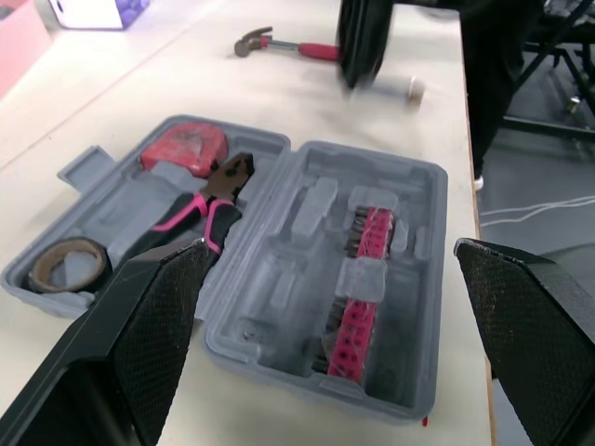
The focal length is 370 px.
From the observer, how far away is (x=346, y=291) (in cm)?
21.4

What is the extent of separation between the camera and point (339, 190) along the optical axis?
0.285 meters

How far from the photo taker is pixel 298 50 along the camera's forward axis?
0.469 m

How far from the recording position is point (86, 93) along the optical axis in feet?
1.322

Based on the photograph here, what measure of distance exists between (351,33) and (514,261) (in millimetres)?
257

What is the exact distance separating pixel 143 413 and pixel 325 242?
0.624ft

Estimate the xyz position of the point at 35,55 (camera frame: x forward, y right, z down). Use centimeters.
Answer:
(45.2, -32.5, -20.7)

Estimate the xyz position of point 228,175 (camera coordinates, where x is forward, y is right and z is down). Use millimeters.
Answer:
(287, -54, -37)

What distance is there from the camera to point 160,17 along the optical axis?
1.862 feet

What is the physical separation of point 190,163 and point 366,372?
200mm

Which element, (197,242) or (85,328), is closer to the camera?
(85,328)

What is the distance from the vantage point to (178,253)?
8.4 centimetres

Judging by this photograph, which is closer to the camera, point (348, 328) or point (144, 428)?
point (144, 428)

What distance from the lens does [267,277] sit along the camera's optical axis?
230mm

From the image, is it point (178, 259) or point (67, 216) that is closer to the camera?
point (178, 259)

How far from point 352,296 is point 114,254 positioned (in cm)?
15.4

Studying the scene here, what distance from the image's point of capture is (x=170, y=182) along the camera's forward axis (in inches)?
11.01

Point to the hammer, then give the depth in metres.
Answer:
[280, 45], 0.475 metres
